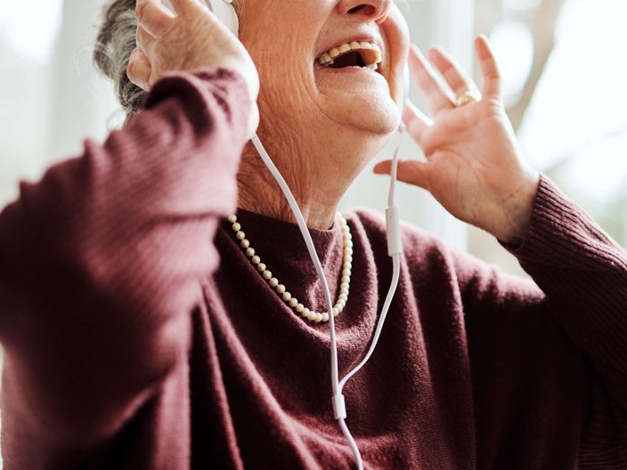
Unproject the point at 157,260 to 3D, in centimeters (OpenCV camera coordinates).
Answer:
(-12, 2, 77)

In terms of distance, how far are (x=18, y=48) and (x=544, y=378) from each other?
9.97ft

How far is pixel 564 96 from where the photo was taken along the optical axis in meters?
2.43

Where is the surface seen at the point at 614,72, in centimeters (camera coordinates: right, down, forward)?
(88, -47, 278)

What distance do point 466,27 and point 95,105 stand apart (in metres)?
0.86

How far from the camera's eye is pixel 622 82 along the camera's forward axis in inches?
111

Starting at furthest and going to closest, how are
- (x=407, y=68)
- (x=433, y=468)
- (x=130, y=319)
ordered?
(x=407, y=68)
(x=433, y=468)
(x=130, y=319)

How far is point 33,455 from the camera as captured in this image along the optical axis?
2.87 ft

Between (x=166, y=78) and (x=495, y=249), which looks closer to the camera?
(x=166, y=78)

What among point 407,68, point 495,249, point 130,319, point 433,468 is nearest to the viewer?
point 130,319

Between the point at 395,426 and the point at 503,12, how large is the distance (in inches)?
89.9

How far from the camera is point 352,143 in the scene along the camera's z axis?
1.05 m

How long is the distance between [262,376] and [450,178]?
0.34 metres

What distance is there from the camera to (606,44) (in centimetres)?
277

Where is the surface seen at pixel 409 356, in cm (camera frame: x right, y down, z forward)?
(11, 14, 109)

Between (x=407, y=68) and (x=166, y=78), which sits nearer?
(x=166, y=78)

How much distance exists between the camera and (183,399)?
0.91 metres

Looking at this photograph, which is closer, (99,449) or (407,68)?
(99,449)

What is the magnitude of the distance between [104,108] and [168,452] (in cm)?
136

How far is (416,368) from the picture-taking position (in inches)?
42.6

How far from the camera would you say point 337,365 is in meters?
1.02

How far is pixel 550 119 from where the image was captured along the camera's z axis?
2.33m

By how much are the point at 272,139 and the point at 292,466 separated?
355 mm
